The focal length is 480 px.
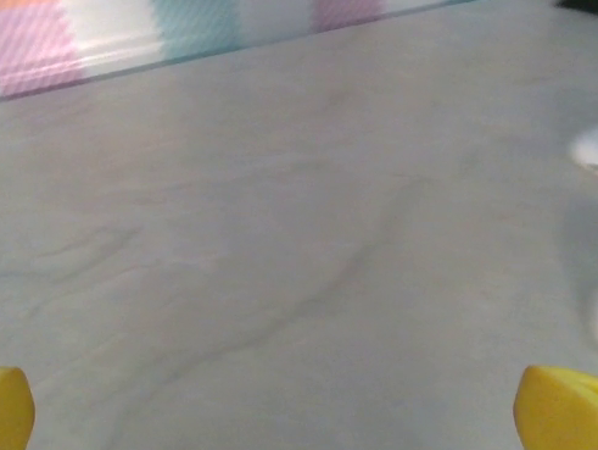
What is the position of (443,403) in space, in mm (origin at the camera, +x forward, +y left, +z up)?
(236, -69, -85)

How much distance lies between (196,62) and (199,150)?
6.27 inches

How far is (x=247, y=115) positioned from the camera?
1.381 ft

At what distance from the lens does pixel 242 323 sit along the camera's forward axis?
27.0 centimetres

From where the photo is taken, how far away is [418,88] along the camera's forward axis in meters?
0.441

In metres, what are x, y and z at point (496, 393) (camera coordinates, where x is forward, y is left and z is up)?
(0.238, -0.095, -0.081)

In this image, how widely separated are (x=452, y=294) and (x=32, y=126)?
0.387 meters

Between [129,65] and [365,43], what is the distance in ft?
0.840

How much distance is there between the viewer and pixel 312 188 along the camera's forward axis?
13.73 inches

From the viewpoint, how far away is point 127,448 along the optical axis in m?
0.223

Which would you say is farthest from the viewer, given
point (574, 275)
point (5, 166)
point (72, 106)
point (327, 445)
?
point (72, 106)

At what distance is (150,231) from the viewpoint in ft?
1.061

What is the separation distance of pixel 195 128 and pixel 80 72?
180 millimetres

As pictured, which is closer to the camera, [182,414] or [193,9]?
[182,414]

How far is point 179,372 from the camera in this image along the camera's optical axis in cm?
24.9

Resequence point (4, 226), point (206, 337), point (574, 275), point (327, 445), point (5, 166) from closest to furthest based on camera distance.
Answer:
point (327, 445)
point (206, 337)
point (574, 275)
point (4, 226)
point (5, 166)

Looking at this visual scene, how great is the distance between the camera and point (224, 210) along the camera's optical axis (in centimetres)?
33.6

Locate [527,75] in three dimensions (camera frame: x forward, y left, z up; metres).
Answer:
(0.450, -0.212, 0.139)

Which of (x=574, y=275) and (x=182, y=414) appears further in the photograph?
(x=574, y=275)

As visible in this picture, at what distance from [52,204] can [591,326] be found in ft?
1.169

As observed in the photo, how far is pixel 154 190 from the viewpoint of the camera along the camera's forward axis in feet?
1.157

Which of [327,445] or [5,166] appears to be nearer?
[327,445]

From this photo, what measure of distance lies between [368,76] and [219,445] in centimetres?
35.8
